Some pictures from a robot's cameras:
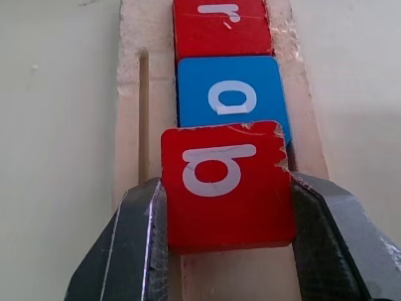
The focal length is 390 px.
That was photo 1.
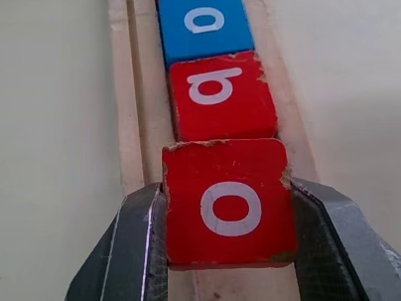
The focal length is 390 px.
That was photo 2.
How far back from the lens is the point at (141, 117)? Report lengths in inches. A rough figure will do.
5 inches

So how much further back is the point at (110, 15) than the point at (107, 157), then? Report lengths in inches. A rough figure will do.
1 inch

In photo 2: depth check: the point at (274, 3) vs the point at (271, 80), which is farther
the point at (274, 3)

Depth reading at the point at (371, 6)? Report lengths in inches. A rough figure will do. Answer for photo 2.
6 inches

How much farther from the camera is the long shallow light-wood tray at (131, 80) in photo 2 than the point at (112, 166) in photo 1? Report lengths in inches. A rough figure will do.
1 inch

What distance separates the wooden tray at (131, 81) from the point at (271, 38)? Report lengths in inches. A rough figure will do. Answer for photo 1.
2 inches

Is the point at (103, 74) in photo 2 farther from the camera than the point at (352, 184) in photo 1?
yes

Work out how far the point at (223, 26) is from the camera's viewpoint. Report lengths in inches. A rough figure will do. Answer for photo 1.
5 inches

